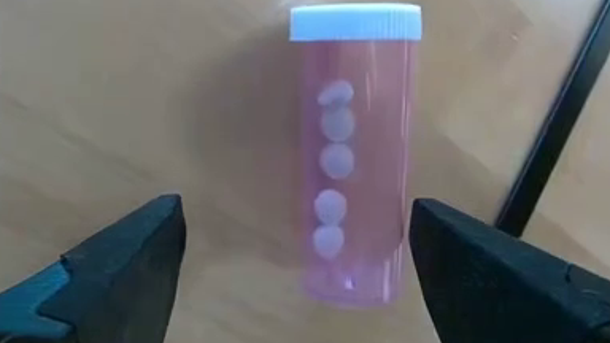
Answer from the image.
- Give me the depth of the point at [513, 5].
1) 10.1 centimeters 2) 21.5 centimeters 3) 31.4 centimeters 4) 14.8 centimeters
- 4
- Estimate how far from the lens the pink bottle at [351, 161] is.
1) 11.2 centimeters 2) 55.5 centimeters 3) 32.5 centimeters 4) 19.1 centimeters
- 1
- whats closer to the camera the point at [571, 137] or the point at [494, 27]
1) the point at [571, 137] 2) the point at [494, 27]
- 2
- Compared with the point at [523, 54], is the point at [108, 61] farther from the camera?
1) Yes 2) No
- 2
